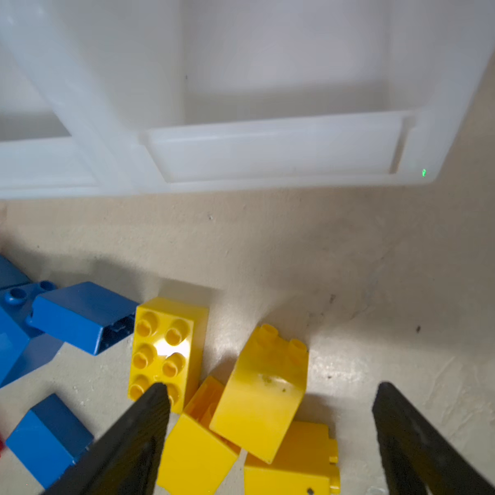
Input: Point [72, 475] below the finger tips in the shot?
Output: Yes.
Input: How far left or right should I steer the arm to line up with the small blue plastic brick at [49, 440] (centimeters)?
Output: About 13.1 cm left.
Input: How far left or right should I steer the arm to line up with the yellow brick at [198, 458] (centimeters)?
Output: About 3.3 cm left.
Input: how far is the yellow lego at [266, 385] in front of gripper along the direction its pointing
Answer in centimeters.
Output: Around 2.2 cm to go.
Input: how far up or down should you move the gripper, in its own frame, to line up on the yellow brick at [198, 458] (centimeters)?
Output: Move the gripper 5.5 cm down.
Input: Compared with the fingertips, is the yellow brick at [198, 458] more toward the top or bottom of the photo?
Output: The yellow brick at [198, 458] is nearer the bottom of the photo than the fingertips.
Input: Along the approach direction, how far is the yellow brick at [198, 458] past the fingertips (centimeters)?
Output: 1.3 cm in the pointing direction.
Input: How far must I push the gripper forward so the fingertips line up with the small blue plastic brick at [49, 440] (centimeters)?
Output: Looks like 3.8 cm.
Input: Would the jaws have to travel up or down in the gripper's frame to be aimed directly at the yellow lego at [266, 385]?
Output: Shift down.
